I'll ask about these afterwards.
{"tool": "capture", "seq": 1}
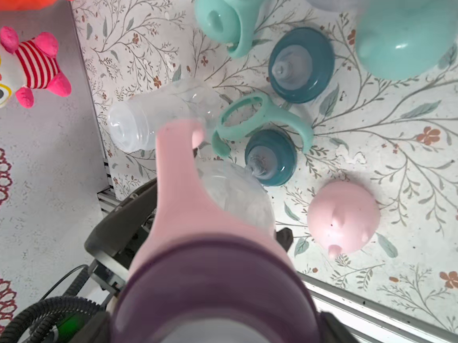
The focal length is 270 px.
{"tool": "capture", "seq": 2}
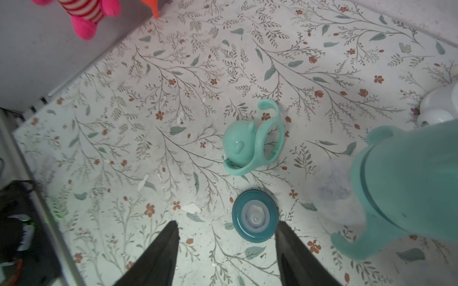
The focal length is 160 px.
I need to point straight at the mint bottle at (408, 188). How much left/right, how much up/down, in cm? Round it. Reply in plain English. 11cm to the right and 2cm up in the gripper's own frame.
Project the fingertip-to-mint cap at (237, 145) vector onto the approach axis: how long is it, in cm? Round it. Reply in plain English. Something like 15cm.
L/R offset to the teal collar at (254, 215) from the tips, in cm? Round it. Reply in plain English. Roughly 4cm to the right for the teal collar at (254, 215).
